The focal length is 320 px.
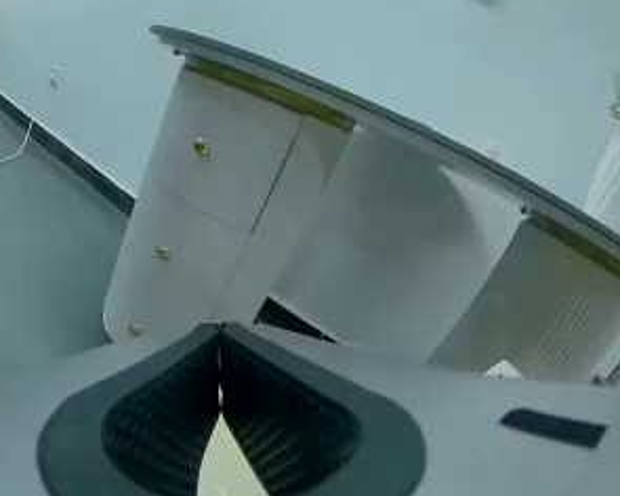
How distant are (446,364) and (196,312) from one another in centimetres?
54.3

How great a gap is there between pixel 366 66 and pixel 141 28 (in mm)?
943

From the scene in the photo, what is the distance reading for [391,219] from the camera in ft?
3.209

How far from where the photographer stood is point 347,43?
34.13 inches

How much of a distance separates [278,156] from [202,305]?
0.343 m

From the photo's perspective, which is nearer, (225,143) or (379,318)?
(225,143)

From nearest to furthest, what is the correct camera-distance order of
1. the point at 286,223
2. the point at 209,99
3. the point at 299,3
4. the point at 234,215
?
the point at 209,99 < the point at 234,215 < the point at 286,223 < the point at 299,3

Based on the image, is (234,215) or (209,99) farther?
(234,215)

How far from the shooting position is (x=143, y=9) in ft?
3.119

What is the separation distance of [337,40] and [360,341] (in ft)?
3.186

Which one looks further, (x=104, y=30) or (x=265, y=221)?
(x=104, y=30)

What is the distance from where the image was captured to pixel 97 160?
120.9 cm

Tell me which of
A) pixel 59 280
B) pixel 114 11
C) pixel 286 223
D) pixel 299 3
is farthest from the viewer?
pixel 114 11

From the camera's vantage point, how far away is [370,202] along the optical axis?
97.7cm

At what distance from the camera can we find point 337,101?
40.4 cm

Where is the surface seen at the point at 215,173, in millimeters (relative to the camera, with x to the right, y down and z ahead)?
(-156, -123, 505)

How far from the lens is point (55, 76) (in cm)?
114.4

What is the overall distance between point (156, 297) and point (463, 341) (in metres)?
0.646

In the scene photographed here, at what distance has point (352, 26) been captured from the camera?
84.8cm

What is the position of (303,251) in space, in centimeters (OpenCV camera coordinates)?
(-2.0, 1.1, 107.0)

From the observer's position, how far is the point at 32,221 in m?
0.852

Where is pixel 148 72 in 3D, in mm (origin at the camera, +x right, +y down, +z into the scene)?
(-631, -703, 1028)

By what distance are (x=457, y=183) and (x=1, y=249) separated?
4.525 ft
